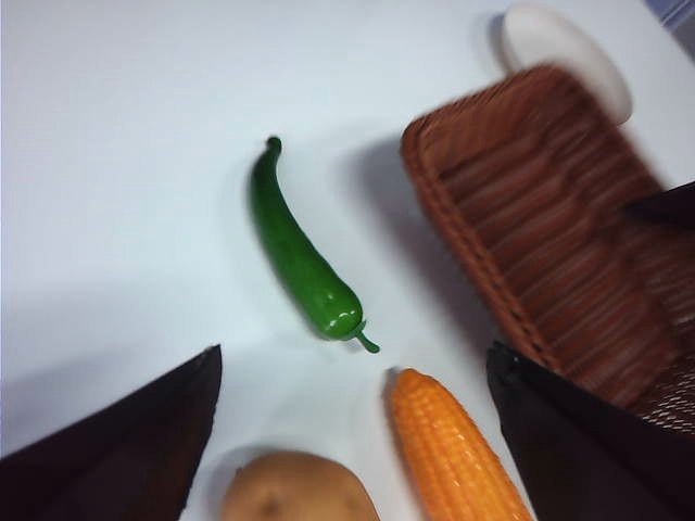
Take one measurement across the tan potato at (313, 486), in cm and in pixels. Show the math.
Real size ≈ 6.1 cm
Edges: (229, 486), (363, 486)
Size in pixels = 363 - 229 = 134 px
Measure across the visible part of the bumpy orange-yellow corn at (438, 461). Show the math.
Real size ≈ 4.3 cm
Edges: (414, 476), (481, 436)
Size in pixels = sqrt((481 - 414)^2 + (476 - 436)^2) = 78 px
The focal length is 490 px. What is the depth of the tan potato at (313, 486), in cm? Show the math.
Distance = focal length * real size / size in pixels = 490 * 6.1 / 134 = 22.3 cm
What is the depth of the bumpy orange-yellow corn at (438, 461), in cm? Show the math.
Distance = focal length * real size / size in pixels = 490 * 4.3 / 78 = 27.0 cm
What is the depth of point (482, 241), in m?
0.381
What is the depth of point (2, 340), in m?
0.250
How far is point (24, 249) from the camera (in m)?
0.274
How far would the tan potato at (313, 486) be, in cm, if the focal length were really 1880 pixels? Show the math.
Distance = focal length * real size / size in pixels = 1880 * 6.1 / 134 = 85.6 cm
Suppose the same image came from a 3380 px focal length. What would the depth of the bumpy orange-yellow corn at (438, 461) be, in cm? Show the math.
Distance = focal length * real size / size in pixels = 3380 * 4.3 / 78 = 186.3 cm
